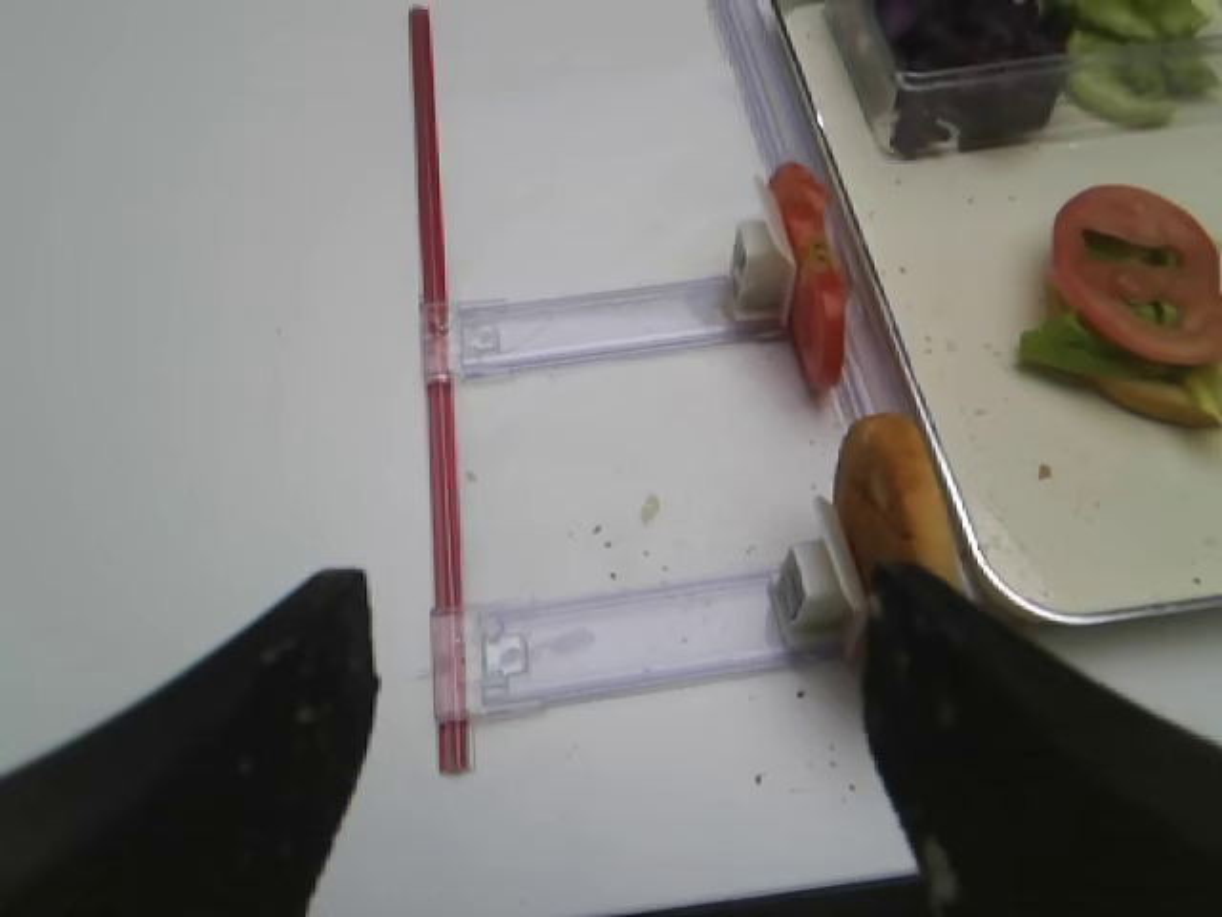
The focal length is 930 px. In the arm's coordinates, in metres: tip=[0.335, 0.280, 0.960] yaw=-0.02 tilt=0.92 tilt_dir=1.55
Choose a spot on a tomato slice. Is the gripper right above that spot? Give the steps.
Tomato slice: pixel (1100, 287)
Where the gripper would land: (610, 839)
Offset right in the image ≈ 0.192 m
Offset up in the image ≈ 0.191 m
Image right, in the arm's axes = (cos(yaw), sin(yaw)) = (cos(-0.02), sin(-0.02)) = (1.000, -0.020)
Image up, in the arm's axes = (-sin(yaw), cos(yaw)) = (0.020, 1.000)
Move = offset right × image right + offset up × image up = 0.192 × (1.000, -0.020) + 0.191 × (0.020, 1.000) = (0.196, 0.187) m
Goal = tip + move = (0.335, 0.280) + (0.196, 0.187) = (0.531, 0.467) m
Length of the move = √(0.196² + 0.187²) = 0.271 m
Lined up (within 0.02 m)? 0.271 ≥ 0.02, so no
